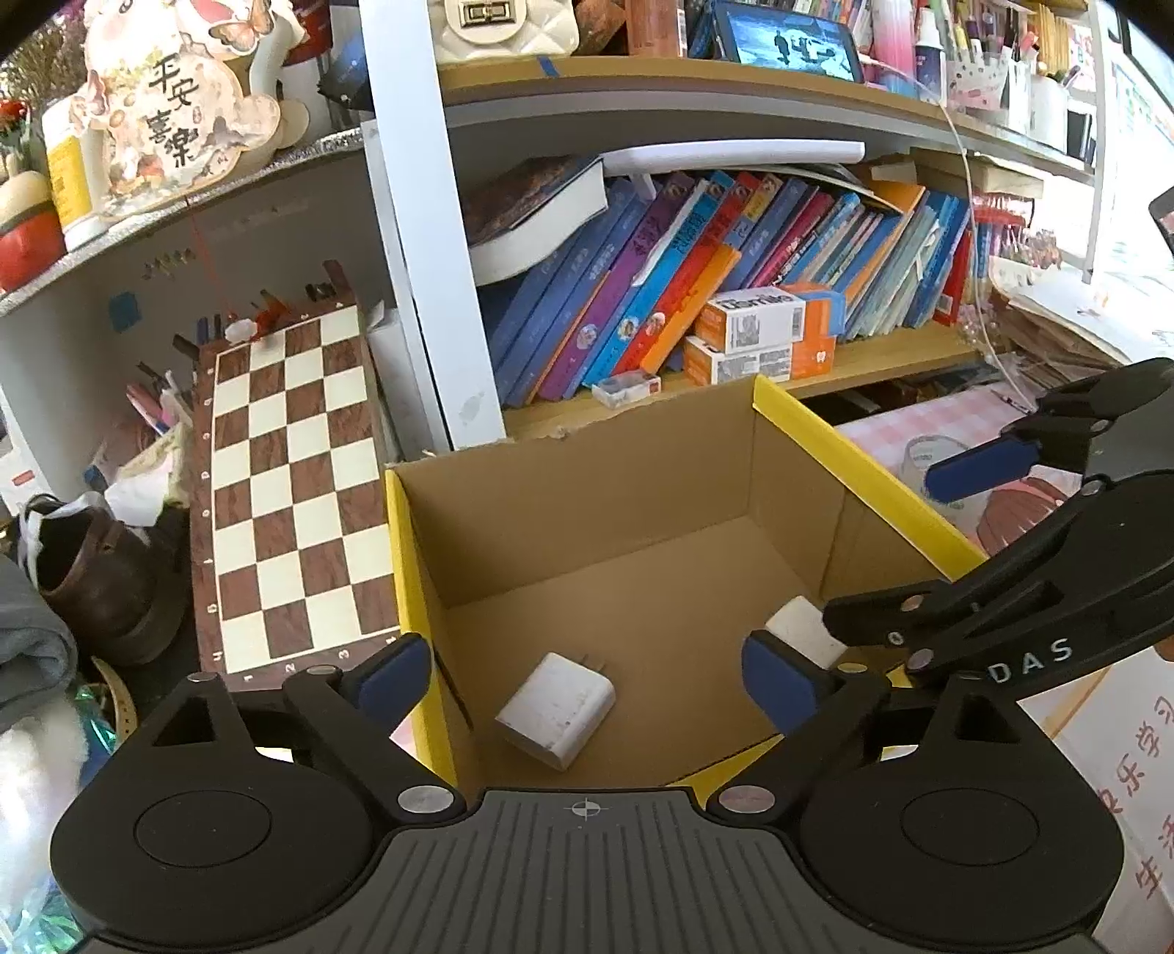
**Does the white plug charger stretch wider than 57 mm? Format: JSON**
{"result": false}

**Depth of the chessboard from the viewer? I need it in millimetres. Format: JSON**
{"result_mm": 315}

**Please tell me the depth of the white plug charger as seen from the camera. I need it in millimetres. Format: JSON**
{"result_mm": 262}

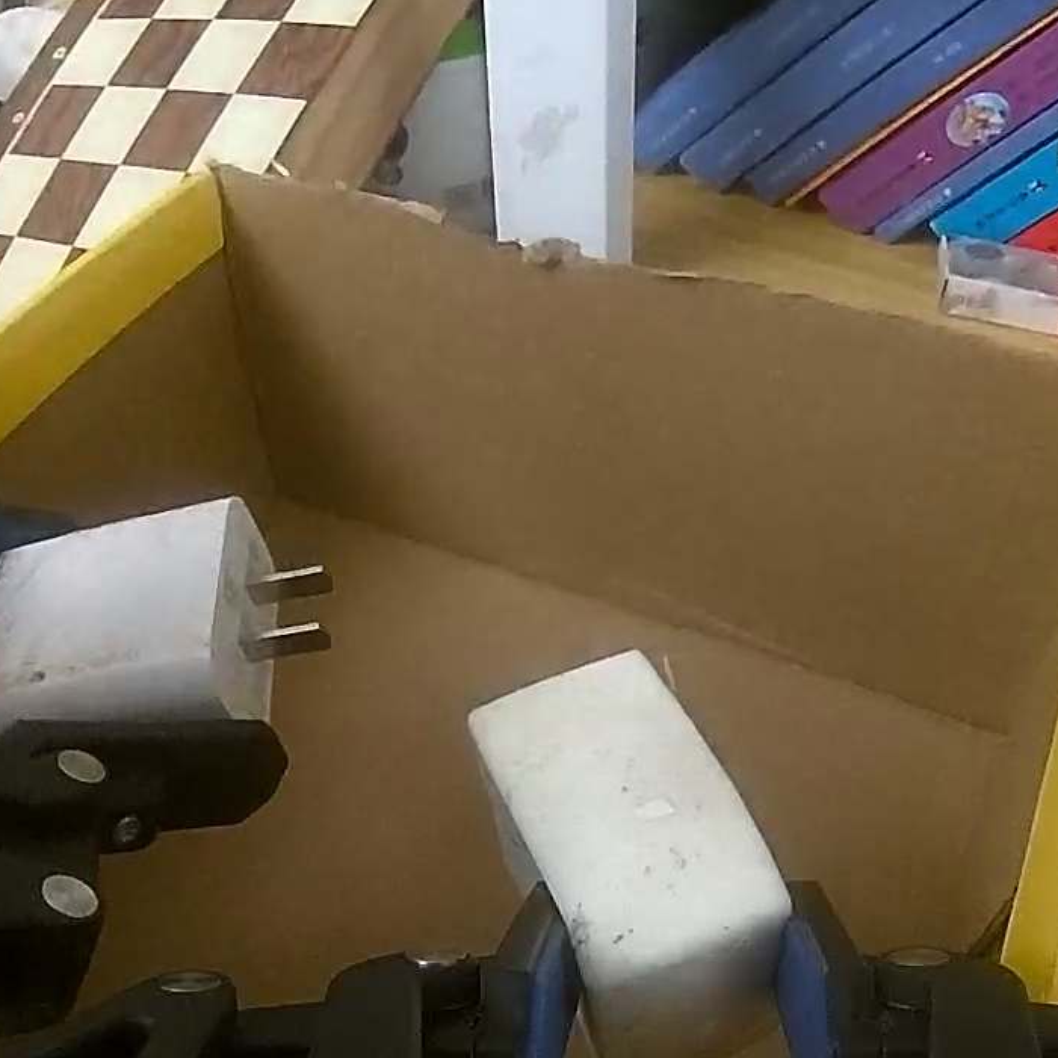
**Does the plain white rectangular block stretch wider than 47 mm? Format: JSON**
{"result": false}

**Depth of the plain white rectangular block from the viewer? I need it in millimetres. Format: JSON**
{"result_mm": 133}

